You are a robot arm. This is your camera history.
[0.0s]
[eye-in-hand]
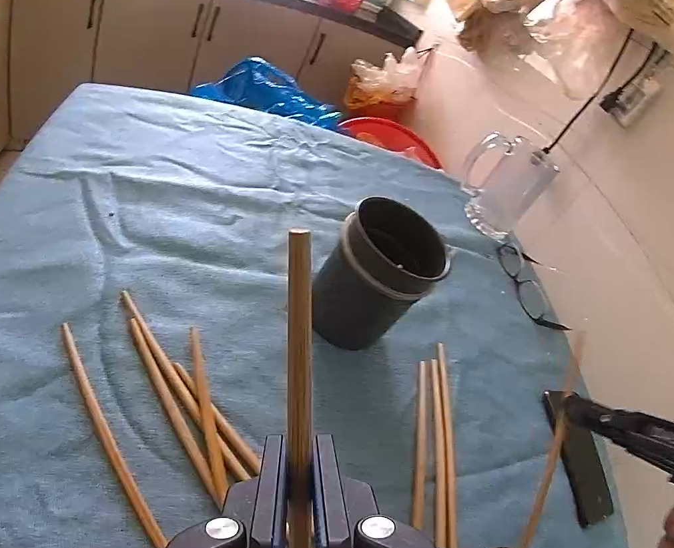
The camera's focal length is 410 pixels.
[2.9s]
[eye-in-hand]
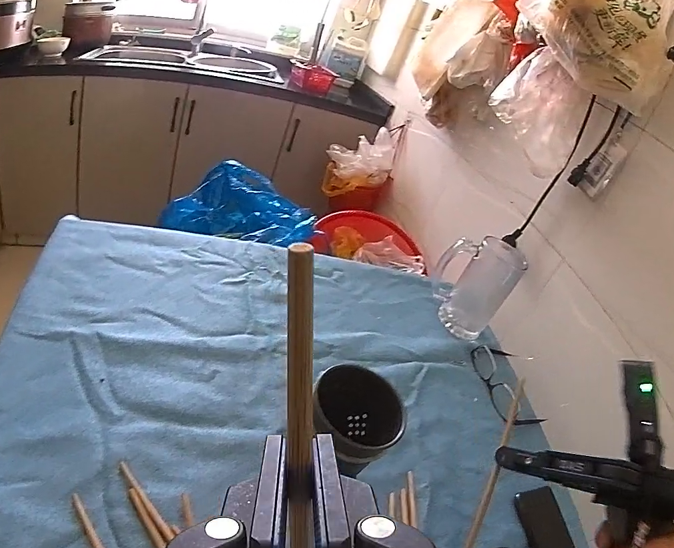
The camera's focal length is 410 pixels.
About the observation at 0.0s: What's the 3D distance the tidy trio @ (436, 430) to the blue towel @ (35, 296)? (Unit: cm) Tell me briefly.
roughly 32.8 cm

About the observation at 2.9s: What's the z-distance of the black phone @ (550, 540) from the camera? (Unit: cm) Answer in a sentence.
It's about 36.1 cm away.

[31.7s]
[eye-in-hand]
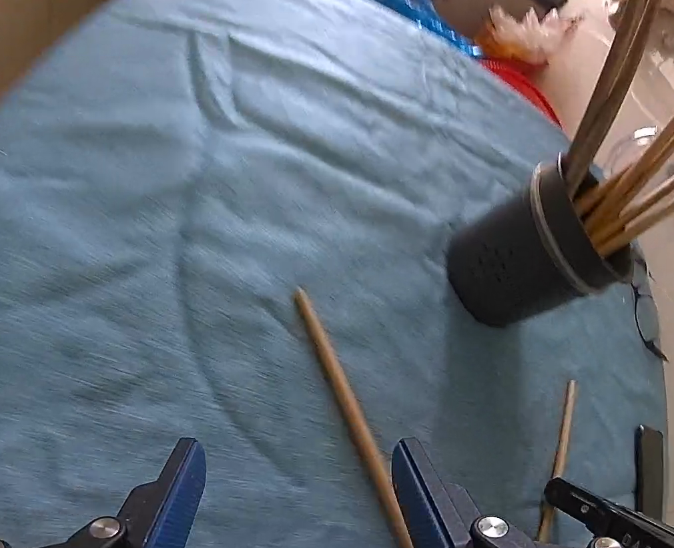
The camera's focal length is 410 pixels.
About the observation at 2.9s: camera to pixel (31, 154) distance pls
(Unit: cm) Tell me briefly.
Around 114.7 cm.

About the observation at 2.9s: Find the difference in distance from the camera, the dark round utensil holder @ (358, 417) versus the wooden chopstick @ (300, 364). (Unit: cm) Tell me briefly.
Around 24.4 cm deeper.

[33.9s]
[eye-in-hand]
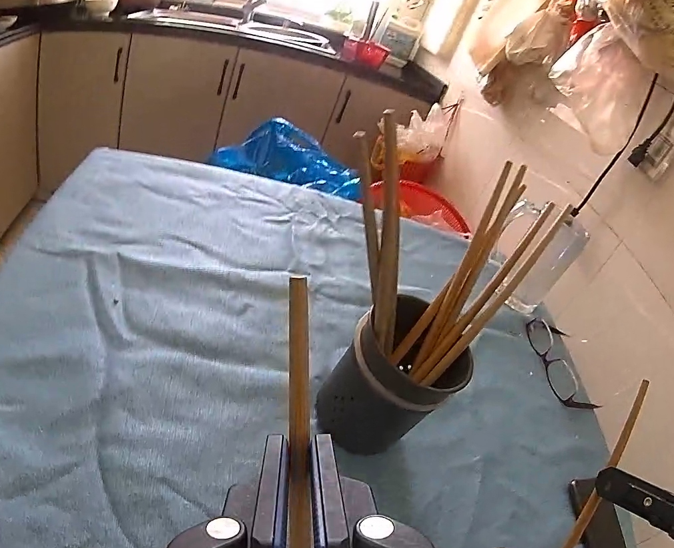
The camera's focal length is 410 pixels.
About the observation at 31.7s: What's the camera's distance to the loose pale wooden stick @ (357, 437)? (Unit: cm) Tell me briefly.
Somewhere near 18.2 cm.

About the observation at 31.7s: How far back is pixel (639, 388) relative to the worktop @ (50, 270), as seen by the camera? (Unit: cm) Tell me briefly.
19.8 cm farther.

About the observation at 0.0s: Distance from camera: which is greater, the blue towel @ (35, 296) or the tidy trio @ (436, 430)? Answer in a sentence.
The tidy trio sits farther back.

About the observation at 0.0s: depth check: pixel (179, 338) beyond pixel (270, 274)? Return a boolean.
false

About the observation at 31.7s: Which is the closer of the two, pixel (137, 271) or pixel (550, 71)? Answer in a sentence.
Pixel (137, 271) is nearer.

